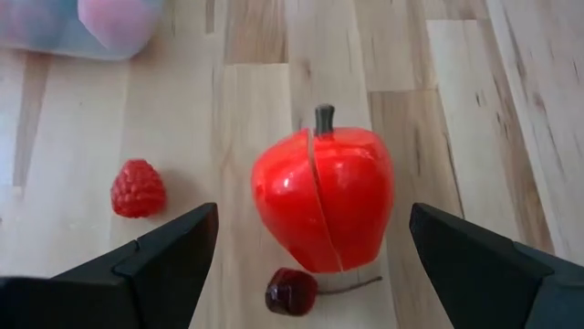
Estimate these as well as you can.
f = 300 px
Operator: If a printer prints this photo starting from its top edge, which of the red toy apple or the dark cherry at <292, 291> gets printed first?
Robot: the red toy apple
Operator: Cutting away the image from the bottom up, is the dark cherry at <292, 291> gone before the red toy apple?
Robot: yes
